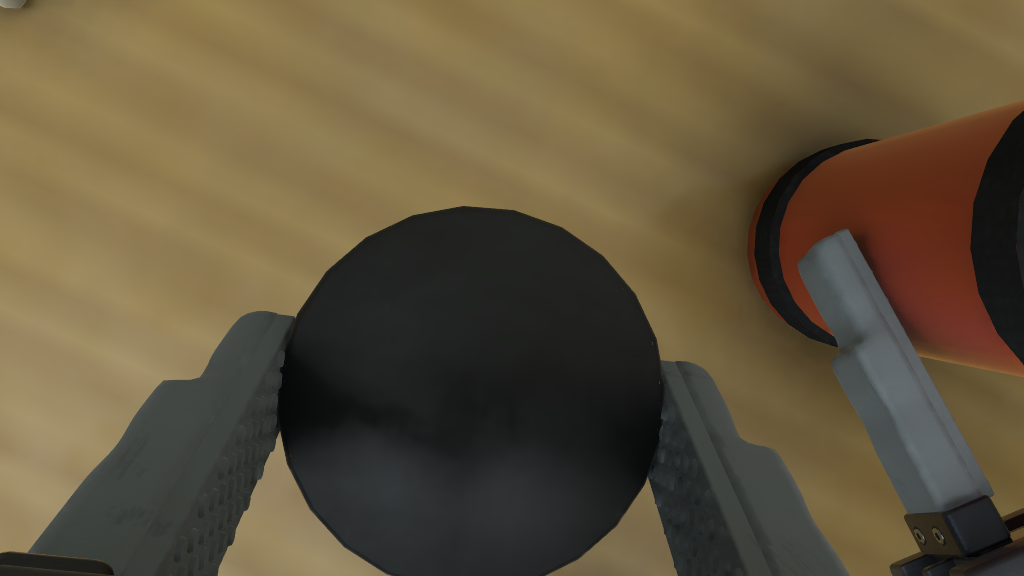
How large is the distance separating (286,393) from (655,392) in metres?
0.066

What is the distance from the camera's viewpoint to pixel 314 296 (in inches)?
5.74

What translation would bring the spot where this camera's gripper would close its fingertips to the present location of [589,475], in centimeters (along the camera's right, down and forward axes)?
(2.2, 1.5, -1.3)

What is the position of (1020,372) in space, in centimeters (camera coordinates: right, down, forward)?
(11.7, 1.9, 19.1)

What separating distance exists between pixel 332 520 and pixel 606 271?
0.216ft

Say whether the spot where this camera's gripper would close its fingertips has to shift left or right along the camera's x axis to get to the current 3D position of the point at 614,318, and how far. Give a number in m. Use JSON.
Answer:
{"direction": "right", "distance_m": 0.026}

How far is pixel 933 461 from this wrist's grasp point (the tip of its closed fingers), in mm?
120

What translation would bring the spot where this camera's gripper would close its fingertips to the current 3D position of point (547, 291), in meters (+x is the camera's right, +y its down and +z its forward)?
(0.014, -0.018, -0.014)

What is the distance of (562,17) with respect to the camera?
30.2 cm

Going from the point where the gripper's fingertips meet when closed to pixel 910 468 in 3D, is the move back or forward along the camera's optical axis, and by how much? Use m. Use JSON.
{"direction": "forward", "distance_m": 0.044}

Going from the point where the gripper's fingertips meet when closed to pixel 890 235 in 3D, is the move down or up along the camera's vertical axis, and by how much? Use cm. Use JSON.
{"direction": "up", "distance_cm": 3.2}

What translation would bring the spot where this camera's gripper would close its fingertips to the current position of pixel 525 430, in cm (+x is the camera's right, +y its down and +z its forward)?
(1.0, 0.7, -1.4)

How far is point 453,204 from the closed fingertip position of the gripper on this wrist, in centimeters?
14.7

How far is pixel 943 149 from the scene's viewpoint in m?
0.199

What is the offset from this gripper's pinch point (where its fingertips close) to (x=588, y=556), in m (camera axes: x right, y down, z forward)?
(0.036, 0.081, 0.146)

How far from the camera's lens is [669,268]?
308mm

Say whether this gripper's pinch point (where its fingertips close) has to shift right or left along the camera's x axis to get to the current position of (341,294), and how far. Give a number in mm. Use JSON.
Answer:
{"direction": "left", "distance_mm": 22}

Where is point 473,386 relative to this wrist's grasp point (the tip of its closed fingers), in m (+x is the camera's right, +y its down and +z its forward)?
(0.001, -0.001, -0.015)

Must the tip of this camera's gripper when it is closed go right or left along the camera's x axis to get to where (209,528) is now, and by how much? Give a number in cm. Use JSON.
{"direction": "left", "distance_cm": 3.2}

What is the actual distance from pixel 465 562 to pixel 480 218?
62 millimetres
